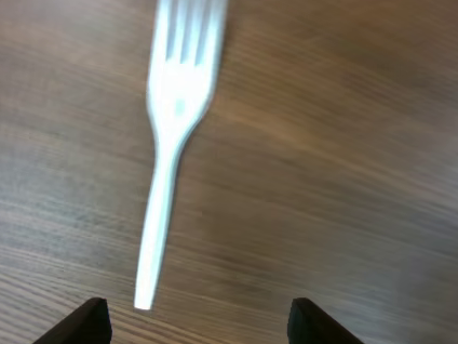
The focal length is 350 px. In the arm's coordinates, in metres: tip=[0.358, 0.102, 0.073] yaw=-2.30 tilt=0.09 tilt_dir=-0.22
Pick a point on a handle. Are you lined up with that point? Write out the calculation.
Handle: pixel (157, 215)
Going straight down, the gripper lands at: (208, 193)
Error right in the image ≈ -0.025 m
Error up in the image ≈ -0.011 m
Image right, in the arm's axes = (cos(yaw), sin(yaw)) = (cos(-2.30), sin(-2.30)) = (-0.666, -0.746)
Image up, in the arm's axes = (-sin(yaw), cos(yaw)) = (0.746, -0.666)
Move = error right · image right + error up · image up = -0.025 · (-0.666, -0.746) + (-0.011) · (0.746, -0.666) = (0.008, 0.026) m
Goal = tip + move = (0.358, 0.102) + (0.008, 0.026) = (0.366, 0.128) m
Distance to move = √(0.008² + 0.026²) = 0.027 m
Lined up (within 0.02 m)? 0.027 ≥ 0.02, so no
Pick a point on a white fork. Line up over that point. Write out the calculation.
White fork: pixel (191, 14)
Going straight down, the gripper lands at: (208, 193)
Error right in the image ≈ -0.008 m
Error up in the image ≈ 0.081 m
Image right, in the arm's axes = (cos(yaw), sin(yaw)) = (cos(-2.30), sin(-2.30)) = (-0.666, -0.746)
Image up, in the arm's axes = (-sin(yaw), cos(yaw)) = (0.746, -0.666)
Move = error right · image right + error up · image up = -0.008 · (-0.666, -0.746) + 0.081 · (0.746, -0.666) = (0.066, -0.048) m
Goal = tip + move = (0.358, 0.102) + (0.066, -0.048) = (0.424, 0.054) m
Distance to move = √(0.066² + (-0.048)²) = 0.082 m
Lined up to begin with (within 0.02 m)? 0.082 ≥ 0.02, so no
